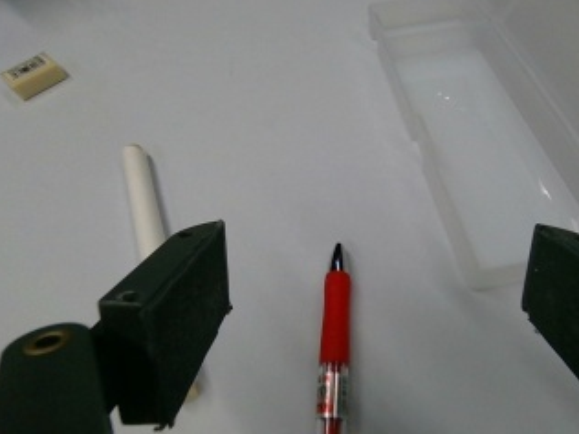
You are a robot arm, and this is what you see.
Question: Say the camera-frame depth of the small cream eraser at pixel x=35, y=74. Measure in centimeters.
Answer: 27.1 centimeters.

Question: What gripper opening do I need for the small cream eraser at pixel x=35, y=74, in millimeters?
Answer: 31 millimeters.

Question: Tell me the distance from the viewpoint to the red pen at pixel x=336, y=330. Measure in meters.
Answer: 0.161 meters.

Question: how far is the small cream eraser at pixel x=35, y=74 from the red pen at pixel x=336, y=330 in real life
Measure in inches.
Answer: 10.8 inches.

